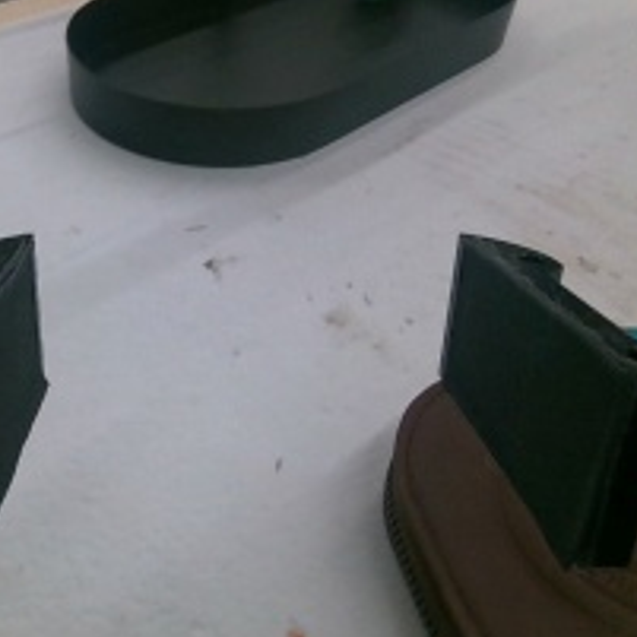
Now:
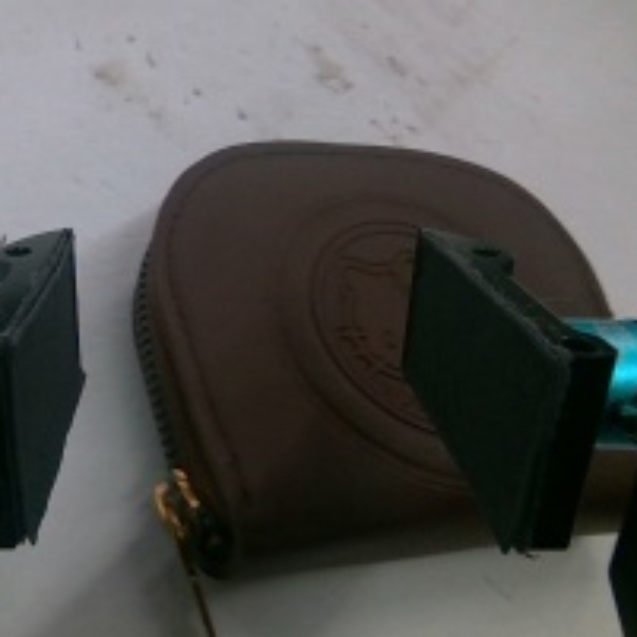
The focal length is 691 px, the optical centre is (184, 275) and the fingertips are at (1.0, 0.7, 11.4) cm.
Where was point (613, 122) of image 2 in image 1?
out of view
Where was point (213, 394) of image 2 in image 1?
[458, 580]
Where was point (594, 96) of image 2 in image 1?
out of view
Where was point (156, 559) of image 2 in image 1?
out of view
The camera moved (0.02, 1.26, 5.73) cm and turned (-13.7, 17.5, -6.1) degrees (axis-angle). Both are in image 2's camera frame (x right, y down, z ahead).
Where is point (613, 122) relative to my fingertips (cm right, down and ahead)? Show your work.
In image 1: out of view, so can't triangulate
Depth ≈ 26.4 cm
Right of the camera ≈ 16.6 cm
Down from the camera ≈ -5.9 cm
From the fingertips = (right, down, depth) - fingertips = (16.6, -5.9, 26.4) - (1.0, 0.7, 11.4) = (15.6, -6.6, 15.0) cm
Is that point where the fingertips would close? no
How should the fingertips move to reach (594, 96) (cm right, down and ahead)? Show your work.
In image 1: out of view, so can't triangulate
Depth ≈ 27.0 cm
Right of the camera ≈ 16.2 cm
Down from the camera ≈ -7.1 cm
From the fingertips = (right, down, depth) - fingertips = (16.2, -7.1, 27.0) - (1.0, 0.7, 11.4) = (15.2, -7.8, 15.6) cm
Is that point where the fingertips would close? no
